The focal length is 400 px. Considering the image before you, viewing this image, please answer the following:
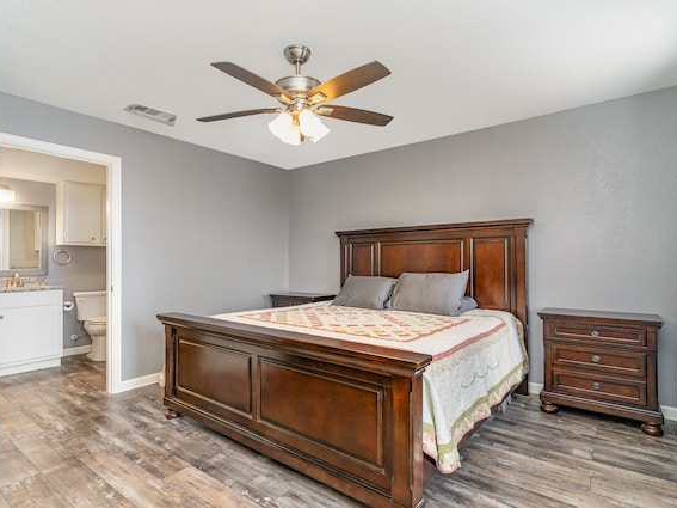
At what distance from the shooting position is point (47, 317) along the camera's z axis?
15.1 ft

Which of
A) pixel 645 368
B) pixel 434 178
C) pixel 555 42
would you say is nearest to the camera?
pixel 555 42

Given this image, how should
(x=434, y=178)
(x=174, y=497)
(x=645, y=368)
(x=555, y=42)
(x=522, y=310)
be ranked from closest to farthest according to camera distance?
(x=174, y=497)
(x=555, y=42)
(x=645, y=368)
(x=522, y=310)
(x=434, y=178)

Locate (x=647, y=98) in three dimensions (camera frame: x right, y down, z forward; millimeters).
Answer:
(2454, -1232, 3148)

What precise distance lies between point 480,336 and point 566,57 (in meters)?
1.91

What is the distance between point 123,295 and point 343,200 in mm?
2700

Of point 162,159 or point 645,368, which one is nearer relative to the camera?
point 645,368

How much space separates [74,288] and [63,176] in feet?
4.87

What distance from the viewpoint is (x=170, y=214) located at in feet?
13.6

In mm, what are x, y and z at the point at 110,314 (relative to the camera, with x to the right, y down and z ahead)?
(-2136, 570, 3689)

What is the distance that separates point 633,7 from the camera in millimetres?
2082

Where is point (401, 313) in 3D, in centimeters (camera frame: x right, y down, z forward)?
(56, 53, 351)

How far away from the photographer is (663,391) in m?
3.06

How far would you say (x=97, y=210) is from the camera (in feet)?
17.5

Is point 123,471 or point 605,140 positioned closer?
point 123,471

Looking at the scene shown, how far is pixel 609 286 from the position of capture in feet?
10.8

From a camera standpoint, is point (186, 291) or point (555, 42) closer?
point (555, 42)

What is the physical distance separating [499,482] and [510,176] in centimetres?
268

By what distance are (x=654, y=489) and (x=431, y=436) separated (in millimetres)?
1337

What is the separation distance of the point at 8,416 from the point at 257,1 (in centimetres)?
352

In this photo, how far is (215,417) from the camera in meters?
2.70

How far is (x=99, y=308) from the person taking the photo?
16.4 ft

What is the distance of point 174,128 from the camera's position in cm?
387
